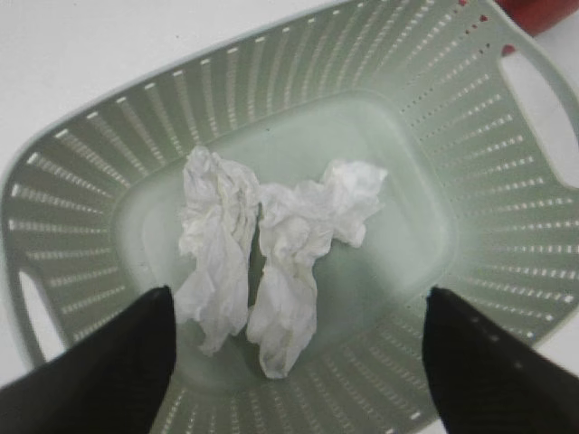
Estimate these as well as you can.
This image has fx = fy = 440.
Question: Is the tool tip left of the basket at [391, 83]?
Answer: yes

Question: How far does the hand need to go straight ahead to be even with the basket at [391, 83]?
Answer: The remaining forward travel before the fingers are even with the basket at [391, 83] is 0.183 metres.

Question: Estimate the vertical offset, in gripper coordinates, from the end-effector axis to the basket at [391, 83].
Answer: The TCP, moving up or down in the gripper frame to center on the basket at [391, 83], needs to go 0.046 metres up.

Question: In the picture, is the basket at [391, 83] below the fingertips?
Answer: No.

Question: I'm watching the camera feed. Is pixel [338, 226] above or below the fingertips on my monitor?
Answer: In the picture, pixel [338, 226] is above the fingertips.

